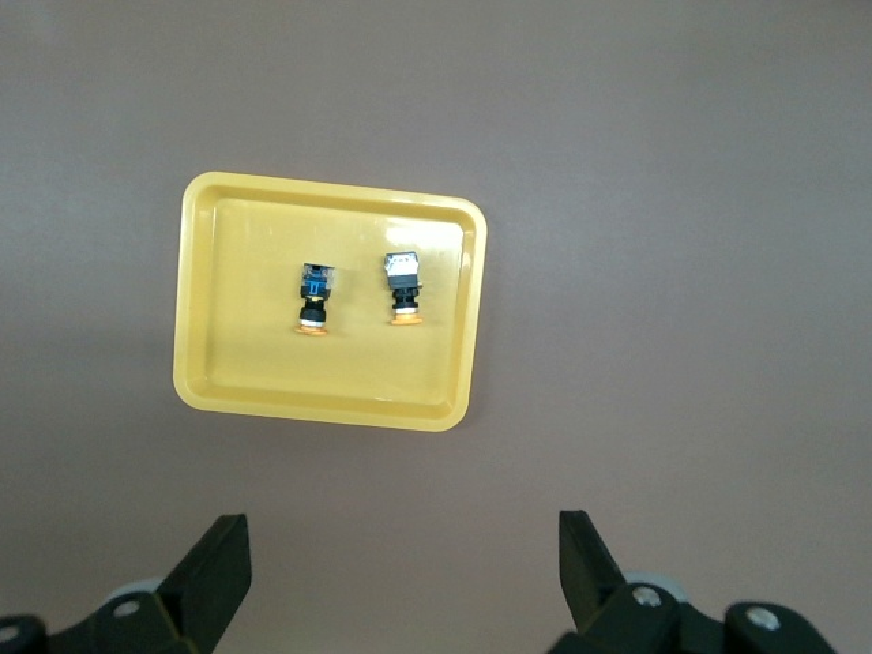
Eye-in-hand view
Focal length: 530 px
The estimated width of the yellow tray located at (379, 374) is 0.329 m.
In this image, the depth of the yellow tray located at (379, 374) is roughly 0.617 m.
